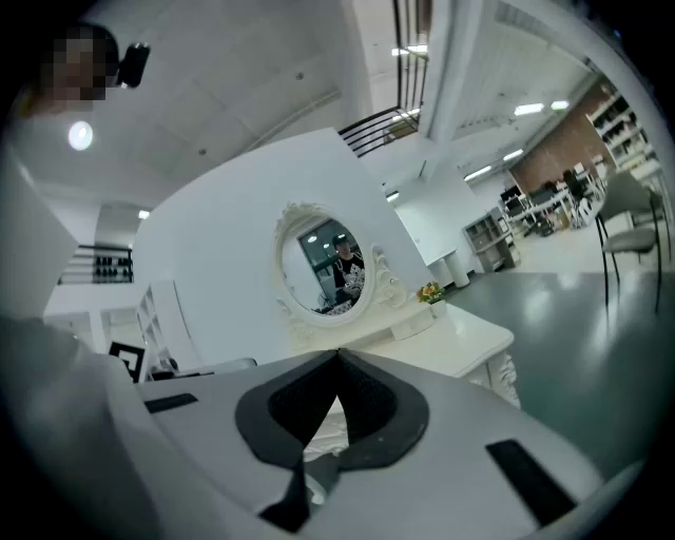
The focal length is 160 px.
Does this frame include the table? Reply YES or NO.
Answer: YES
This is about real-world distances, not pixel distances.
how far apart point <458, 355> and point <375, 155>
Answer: 2.93 m
